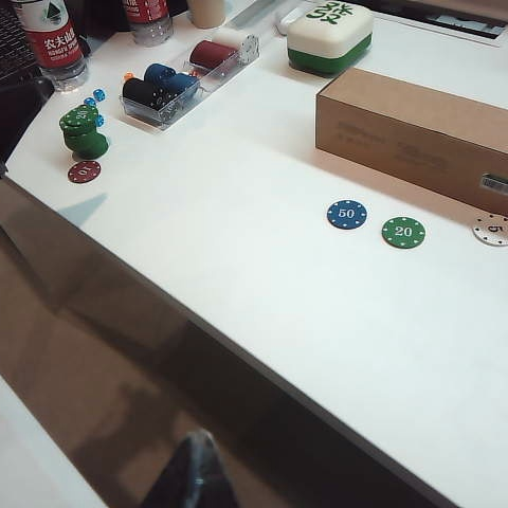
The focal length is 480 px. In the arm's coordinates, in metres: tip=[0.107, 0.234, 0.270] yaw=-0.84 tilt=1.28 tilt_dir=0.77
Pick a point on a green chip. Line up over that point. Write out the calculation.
Green chip: pixel (403, 233)
Going straight down, the gripper lands: below the image
Gap right in the image ≈ 0.121 m
Gap up in the image ≈ 0.281 m
Image right, in the arm's axes = (cos(yaw), sin(yaw)) = (cos(-0.84), sin(-0.84)) = (0.667, -0.745)
Image up, in the arm's axes = (-sin(yaw), cos(yaw)) = (0.745, 0.667)
Move = gap right × image right + gap up × image up = 0.121 × (0.667, -0.745) + 0.281 × (0.745, 0.667) = (0.290, 0.097) m
New position = tip + move = (0.107, 0.234) + (0.290, 0.097) = (0.397, 0.331) m
Distance to move = √(0.290² + 0.097²) = 0.306 m
Already lined up (within 0.02 m)? 0.306 ≥ 0.02, so no
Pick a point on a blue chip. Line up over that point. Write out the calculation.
Blue chip: pixel (346, 213)
Going straight down, the gripper lands: below the image
Gap right in the image ≈ 0.072 m
Gap up in the image ≈ 0.313 m
Image right, in the arm's axes = (cos(yaw), sin(yaw)) = (cos(-0.84), sin(-0.84)) = (0.667, -0.745)
Image up, in the arm's axes = (-sin(yaw), cos(yaw)) = (0.745, 0.667)
Move = gap right × image right + gap up × image up = 0.072 × (0.667, -0.745) + 0.313 × (0.745, 0.667) = (0.281, 0.155) m
New position = tip + move = (0.107, 0.234) + (0.281, 0.155) = (0.388, 0.389) m
Distance to move = √(0.281² + 0.155²) = 0.321 m
Already lined up (within 0.02 m)? 0.321 ≥ 0.02, so no
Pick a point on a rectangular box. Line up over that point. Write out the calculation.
Rectangular box: pixel (449, 139)
Going straight down, the gripper lands: below the image
Gap right in the image ≈ 0.163 m
Gap up in the image ≈ 0.335 m
Image right, in the arm's axes = (cos(yaw), sin(yaw)) = (cos(-0.84), sin(-0.84)) = (0.667, -0.745)
Image up, in the arm's axes = (-sin(yaw), cos(yaw)) = (0.745, 0.667)
Move = gap right × image right + gap up × image up = 0.163 × (0.667, -0.745) + 0.335 × (0.745, 0.667) = (0.358, 0.102) m
New position = tip + move = (0.107, 0.234) + (0.358, 0.102) = (0.465, 0.336) m
Distance to move = √(0.358² + 0.102²) = 0.372 m
Already lined up (within 0.02 m)? 0.372 ≥ 0.02, so no
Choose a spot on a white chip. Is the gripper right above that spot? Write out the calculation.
White chip: pixel (495, 231)
Going straight down, the gripper lands: below the image
Gap right in the image ≈ 0.201 m
Gap up in the image ≈ 0.277 m
Image right, in the arm's axes = (cos(yaw), sin(yaw)) = (cos(-0.84), sin(-0.84)) = (0.667, -0.745)
Image up, in the arm's axes = (-sin(yaw), cos(yaw)) = (0.745, 0.667)
Move = gap right × image right + gap up × image up = 0.201 × (0.667, -0.745) + 0.277 × (0.745, 0.667) = (0.340, 0.035) m
New position = tip + move = (0.107, 0.234) + (0.340, 0.035) = (0.447, 0.269) m
Distance to move = √(0.340² + 0.035²) = 0.342 m
Lined up (within 0.02 m)? 0.342 ≥ 0.02, so no
